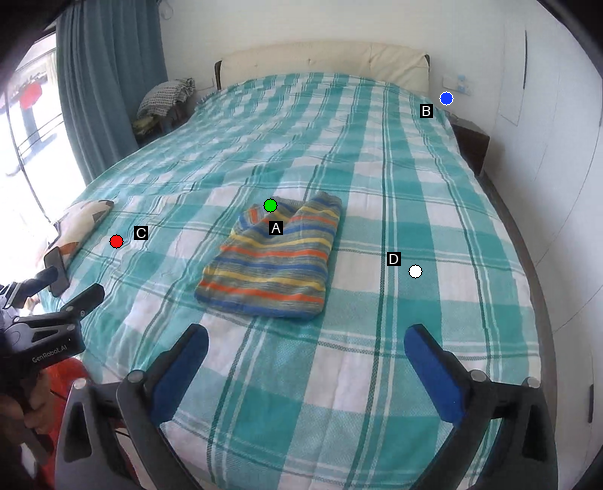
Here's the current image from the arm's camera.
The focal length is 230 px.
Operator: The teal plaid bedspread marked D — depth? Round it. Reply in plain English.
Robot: 0.35 meters.
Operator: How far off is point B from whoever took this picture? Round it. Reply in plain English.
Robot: That's 1.21 meters.
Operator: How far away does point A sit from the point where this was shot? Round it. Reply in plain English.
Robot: Roughly 0.48 meters.
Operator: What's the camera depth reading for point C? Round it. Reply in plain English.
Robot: 0.48 meters, roughly.
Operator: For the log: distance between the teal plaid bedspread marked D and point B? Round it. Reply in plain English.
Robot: Just about 1.76 meters.
